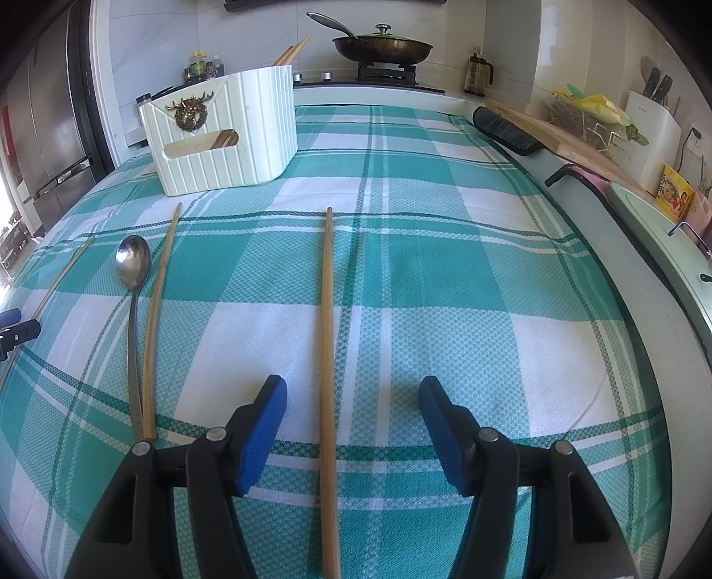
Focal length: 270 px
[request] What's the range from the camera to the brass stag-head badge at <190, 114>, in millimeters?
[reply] 180 mm
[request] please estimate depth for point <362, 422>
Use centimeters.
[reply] 11.3 cm
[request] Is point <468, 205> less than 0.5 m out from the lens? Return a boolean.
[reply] true
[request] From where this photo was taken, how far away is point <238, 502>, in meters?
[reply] 0.087 m
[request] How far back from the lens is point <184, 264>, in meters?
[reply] 0.178 m
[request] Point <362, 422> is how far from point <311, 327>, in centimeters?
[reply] 5.7 cm
